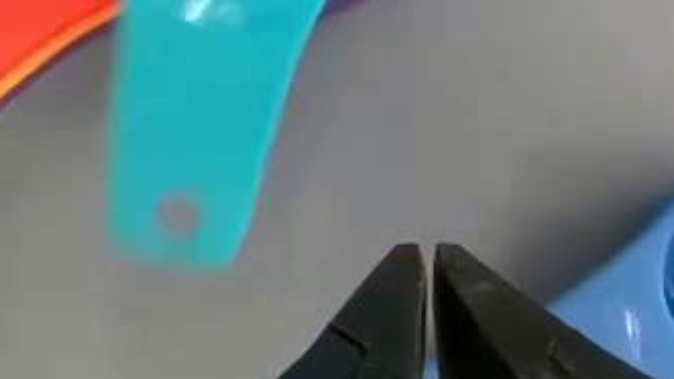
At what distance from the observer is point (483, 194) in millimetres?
201

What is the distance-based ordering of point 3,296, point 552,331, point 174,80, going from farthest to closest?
point 3,296, point 174,80, point 552,331

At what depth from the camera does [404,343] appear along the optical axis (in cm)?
7.2

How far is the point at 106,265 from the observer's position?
0.20 metres

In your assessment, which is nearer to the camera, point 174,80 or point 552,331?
point 552,331

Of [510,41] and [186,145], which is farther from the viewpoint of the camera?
[510,41]

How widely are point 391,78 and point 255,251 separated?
65mm

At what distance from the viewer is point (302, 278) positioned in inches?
7.89

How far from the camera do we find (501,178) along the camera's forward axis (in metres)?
0.20

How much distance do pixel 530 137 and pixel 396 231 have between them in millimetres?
50

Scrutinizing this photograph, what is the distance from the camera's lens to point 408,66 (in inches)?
7.79

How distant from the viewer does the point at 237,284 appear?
199 mm

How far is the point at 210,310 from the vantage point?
19.9 cm

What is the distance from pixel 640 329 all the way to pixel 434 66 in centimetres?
9.4

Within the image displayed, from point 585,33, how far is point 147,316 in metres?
0.16

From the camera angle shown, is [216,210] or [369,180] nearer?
[216,210]

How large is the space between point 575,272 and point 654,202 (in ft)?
0.11

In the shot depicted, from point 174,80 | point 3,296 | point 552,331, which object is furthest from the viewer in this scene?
point 3,296

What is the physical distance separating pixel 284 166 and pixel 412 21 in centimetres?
5.8

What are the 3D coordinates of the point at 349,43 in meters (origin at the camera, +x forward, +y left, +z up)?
(0.197, -0.004, 0.043)

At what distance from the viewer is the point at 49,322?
0.644 feet

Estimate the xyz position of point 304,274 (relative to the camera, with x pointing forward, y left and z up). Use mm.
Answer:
(200, 9, -25)

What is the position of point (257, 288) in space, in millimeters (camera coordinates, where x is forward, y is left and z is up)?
(199, 23, -29)
